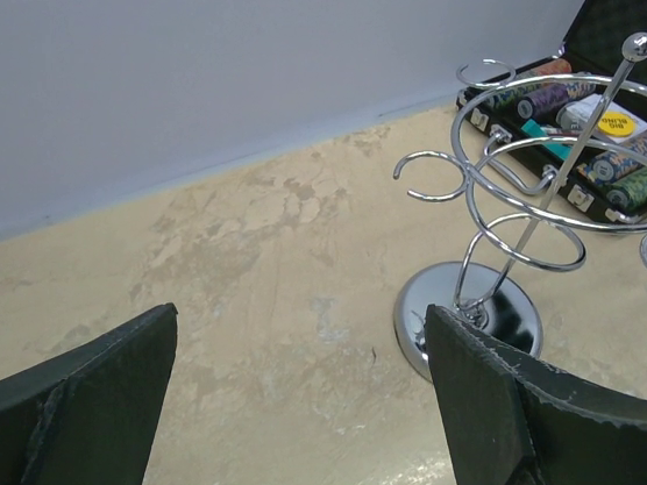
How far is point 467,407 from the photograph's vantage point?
107mm

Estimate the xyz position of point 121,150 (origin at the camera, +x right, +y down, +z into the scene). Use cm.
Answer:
(-25.6, -11.7, 57.3)

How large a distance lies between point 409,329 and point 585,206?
0.285m

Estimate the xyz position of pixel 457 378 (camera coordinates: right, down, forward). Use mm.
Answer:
(34, 34, 113)

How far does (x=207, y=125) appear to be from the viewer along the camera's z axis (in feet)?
1.969

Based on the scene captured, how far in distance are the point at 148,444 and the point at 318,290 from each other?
0.378 metres

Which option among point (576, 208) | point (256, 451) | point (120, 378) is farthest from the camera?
point (576, 208)

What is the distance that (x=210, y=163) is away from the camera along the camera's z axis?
63.0 cm

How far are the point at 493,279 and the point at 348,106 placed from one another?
0.346 meters

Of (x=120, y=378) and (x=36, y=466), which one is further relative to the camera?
(x=120, y=378)

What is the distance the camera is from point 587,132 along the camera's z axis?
27.1 centimetres

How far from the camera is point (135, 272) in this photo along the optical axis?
51.6 cm

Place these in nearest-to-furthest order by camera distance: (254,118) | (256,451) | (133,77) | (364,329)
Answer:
(256,451) → (364,329) → (133,77) → (254,118)

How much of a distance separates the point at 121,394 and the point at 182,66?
0.503m

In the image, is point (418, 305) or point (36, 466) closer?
point (36, 466)

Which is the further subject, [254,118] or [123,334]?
[254,118]

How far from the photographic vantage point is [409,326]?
1.477 feet

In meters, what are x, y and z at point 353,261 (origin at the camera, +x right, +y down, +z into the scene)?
(0.034, 0.021, 0.523)

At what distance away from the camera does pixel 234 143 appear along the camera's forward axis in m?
0.637

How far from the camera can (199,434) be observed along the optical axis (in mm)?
405

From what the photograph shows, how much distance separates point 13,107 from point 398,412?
50.8 cm

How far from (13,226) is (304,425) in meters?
0.444

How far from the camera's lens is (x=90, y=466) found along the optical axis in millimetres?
92
